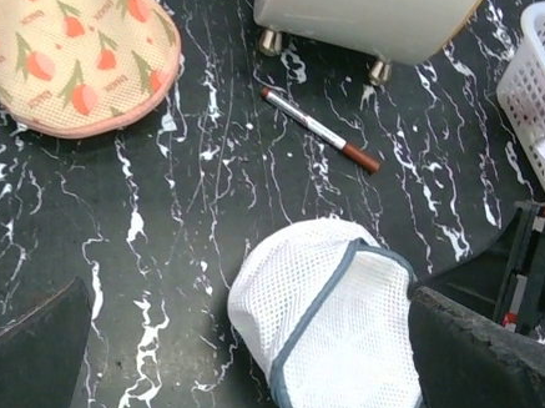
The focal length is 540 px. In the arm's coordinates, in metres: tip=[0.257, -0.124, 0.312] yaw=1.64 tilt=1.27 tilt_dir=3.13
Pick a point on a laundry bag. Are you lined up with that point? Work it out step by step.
Laundry bag: at (316, 305)
Going straight down, the gripper lands at: (147, 395)
Offset right in the picture ≈ 0.100 m
Offset up in the picture ≈ 0.053 m
Picture right, in the arm's axes = (cos(yaw), sin(yaw)) = (cos(1.64), sin(1.64)) = (-0.069, 0.998)
Picture up, in the arm's axes = (-sin(yaw), cos(yaw)) = (-0.998, -0.069)
Move = offset right * picture right + offset up * picture up = 0.100 * (-0.069, 0.998) + 0.053 * (-0.998, -0.069) = (-0.060, 0.096) m
Goal = tip + move = (0.257, -0.124) + (-0.060, 0.096) = (0.197, -0.028) m
Length of the move = sqrt((-0.060)^2 + 0.096^2) = 0.113 m
Lined up (within 0.02 m)? 0.113 >= 0.02, so no
